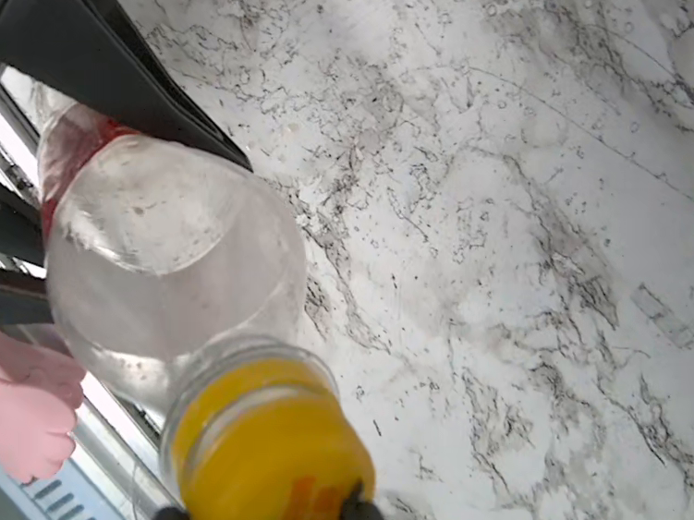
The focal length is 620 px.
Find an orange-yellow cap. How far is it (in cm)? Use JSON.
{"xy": [271, 462], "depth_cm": 8.6}
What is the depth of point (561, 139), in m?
0.35
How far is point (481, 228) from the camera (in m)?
0.35
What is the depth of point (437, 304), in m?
0.36
